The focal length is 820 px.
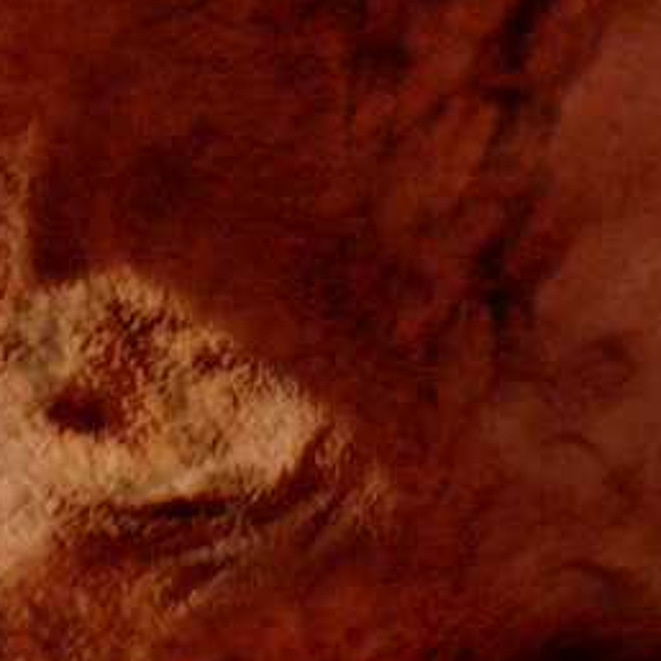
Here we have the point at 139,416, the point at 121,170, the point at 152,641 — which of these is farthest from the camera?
the point at 152,641

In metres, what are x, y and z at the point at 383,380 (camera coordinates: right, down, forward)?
(0.36, 0.30, 5.49)

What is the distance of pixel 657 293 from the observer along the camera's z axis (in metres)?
6.50

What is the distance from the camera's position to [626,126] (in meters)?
5.48

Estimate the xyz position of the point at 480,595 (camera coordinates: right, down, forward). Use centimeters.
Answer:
(121, 207, 677)

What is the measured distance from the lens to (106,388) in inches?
185

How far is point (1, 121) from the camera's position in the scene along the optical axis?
13.5ft

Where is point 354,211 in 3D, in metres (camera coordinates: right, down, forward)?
(0.16, -0.75, 4.99)

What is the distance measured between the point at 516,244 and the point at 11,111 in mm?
3384

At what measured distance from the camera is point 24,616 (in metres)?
4.81

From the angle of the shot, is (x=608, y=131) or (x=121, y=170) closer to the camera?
(x=121, y=170)

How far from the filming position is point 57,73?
162 inches

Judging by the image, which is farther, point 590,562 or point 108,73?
point 590,562

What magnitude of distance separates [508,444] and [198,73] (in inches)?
142

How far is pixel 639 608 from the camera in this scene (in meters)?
8.31

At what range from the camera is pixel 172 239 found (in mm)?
4715

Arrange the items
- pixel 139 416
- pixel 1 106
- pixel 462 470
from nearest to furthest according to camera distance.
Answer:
pixel 1 106 → pixel 139 416 → pixel 462 470

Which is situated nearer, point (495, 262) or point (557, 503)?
point (495, 262)

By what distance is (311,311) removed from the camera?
17.0ft

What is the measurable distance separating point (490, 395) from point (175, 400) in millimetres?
2378

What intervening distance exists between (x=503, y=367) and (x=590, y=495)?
1.86 meters

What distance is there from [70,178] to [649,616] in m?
7.10

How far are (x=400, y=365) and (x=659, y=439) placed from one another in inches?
131
